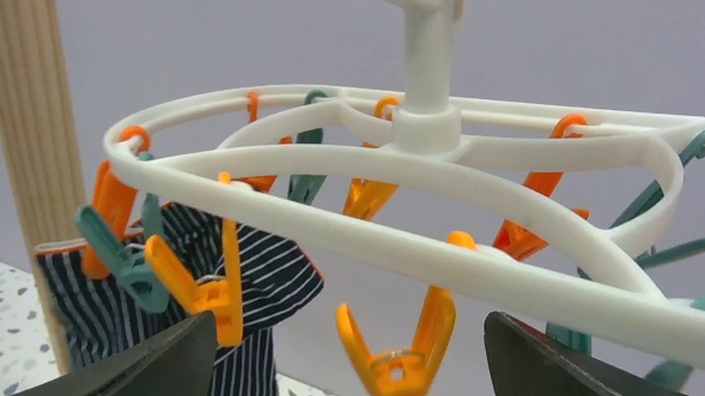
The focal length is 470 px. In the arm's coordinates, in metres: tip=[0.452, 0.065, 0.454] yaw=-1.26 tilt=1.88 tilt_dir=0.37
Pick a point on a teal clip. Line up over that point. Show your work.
Teal clip: pixel (697, 148)
Spot straight below the gripper: (349, 323)
Gap right in the image ~ 0.121 m
Gap up in the image ~ 0.054 m
Image right, in the arm's axes = (cos(yaw), sin(yaw)) = (cos(-1.26), sin(-1.26)) = (0.306, -0.952)
Image up, in the arm's axes = (-sin(yaw), cos(yaw)) = (0.952, 0.306)
Move = gap right * image right + gap up * image up = 0.121 * (0.306, -0.952) + 0.054 * (0.952, 0.306) = (0.088, -0.099) m
Target = tip + move = (0.452, 0.065) + (0.088, -0.099) = (0.540, -0.034) m
Length of the move = sqrt(0.088**2 + (-0.099)**2) = 0.132 m
Lined up before moving (within 0.02 m)? 0.132 >= 0.02, so no
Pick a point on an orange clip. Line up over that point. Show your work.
Orange clip: pixel (396, 376)
Spot straight below the gripper: (349, 323)
Gap right in the image ~ 0.016 m
Gap up in the image ~ -0.012 m
Image right, in the arm's axes = (cos(yaw), sin(yaw)) = (cos(-1.26), sin(-1.26)) = (0.306, -0.952)
Image up, in the arm's axes = (-sin(yaw), cos(yaw)) = (0.952, 0.306)
Move = gap right * image right + gap up * image up = 0.016 * (0.306, -0.952) + (-0.012) * (0.952, 0.306) = (-0.007, -0.019) m
Target = tip + move = (0.452, 0.065) + (-0.007, -0.019) = (0.445, 0.046) m
Length of the move = sqrt((-0.007)**2 + (-0.019)**2) = 0.02025 m
Lined up before moving (within 0.02 m)? 0.02025 >= 0.02, so no
